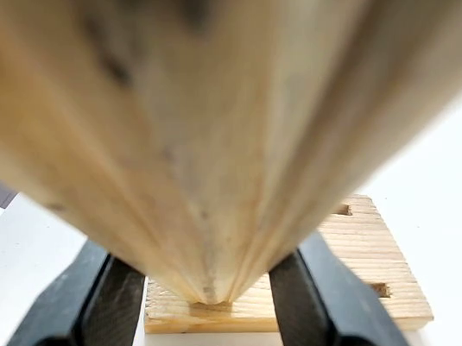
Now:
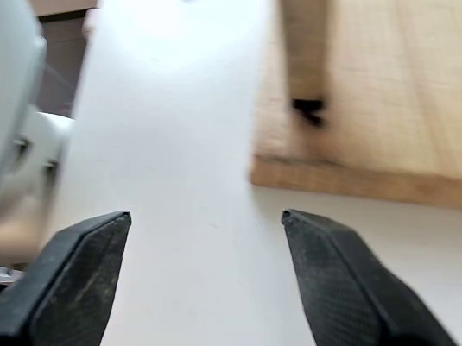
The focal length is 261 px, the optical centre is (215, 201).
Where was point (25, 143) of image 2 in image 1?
out of view
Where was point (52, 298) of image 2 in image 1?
on the gripper
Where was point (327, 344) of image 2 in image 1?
on the gripper
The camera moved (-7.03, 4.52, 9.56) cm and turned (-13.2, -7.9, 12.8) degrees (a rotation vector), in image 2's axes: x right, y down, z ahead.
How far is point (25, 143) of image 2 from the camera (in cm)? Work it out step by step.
In image 1: out of view, so can't triangulate
Depth by eye ≈ 13.6 cm
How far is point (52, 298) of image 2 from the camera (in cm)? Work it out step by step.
In image 1: it moves with the camera, so can't triangulate
Depth by eye ≈ 5.4 cm
